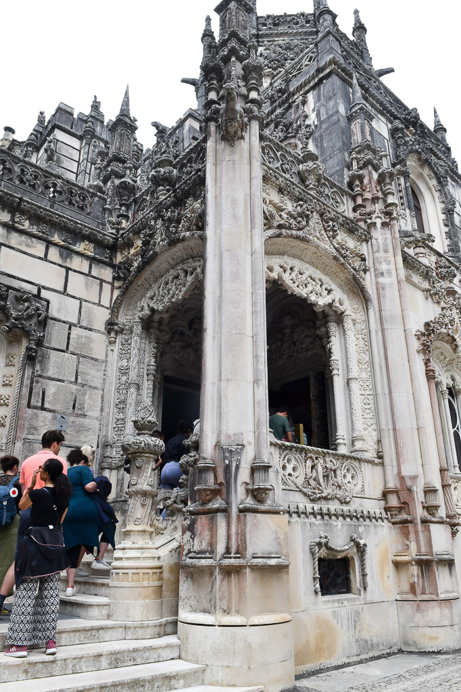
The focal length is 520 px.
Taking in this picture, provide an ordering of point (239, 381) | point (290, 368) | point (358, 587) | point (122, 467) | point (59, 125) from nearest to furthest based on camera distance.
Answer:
point (239, 381), point (358, 587), point (122, 467), point (290, 368), point (59, 125)

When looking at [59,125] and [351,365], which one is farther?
[59,125]

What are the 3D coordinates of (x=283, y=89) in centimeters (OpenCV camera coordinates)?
(151, -728, 1463)

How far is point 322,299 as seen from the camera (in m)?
9.46

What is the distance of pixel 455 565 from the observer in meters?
8.77

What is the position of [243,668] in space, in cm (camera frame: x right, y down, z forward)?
(14, 332, 531)

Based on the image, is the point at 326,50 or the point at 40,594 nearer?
the point at 40,594

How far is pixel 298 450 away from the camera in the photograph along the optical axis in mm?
7402

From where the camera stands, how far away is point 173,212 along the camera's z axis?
9.47 m

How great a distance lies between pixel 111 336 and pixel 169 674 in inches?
253

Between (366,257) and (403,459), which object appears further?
(366,257)

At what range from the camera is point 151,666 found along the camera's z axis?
518 centimetres

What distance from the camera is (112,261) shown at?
10.7m

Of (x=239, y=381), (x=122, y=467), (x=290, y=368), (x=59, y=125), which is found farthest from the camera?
(x=59, y=125)

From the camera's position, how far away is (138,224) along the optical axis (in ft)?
33.9

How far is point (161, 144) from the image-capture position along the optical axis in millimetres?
17125

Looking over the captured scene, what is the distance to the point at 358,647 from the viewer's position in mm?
7191

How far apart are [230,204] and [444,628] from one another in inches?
282

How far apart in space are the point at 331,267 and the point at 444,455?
4202 millimetres

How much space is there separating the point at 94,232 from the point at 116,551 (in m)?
6.54

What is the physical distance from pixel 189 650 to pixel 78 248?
744 cm

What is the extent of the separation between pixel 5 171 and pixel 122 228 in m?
2.42

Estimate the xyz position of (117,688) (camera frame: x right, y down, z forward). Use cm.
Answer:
(-100, 304, 457)
